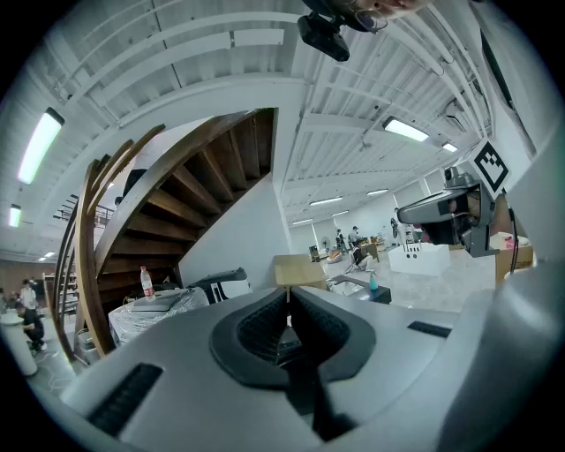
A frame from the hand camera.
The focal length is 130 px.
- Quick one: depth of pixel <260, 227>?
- It's roughly 204.4 centimetres from the lens.
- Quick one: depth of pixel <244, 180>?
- It's roughly 175.8 centimetres from the lens.
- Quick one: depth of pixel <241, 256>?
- It's roughly 190.6 centimetres from the lens.
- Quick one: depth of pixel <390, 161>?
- It's roughly 283.2 centimetres from the lens.
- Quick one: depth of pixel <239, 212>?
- It's roughly 198.9 centimetres from the lens.
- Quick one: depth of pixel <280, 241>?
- It's roughly 208.7 centimetres from the lens.
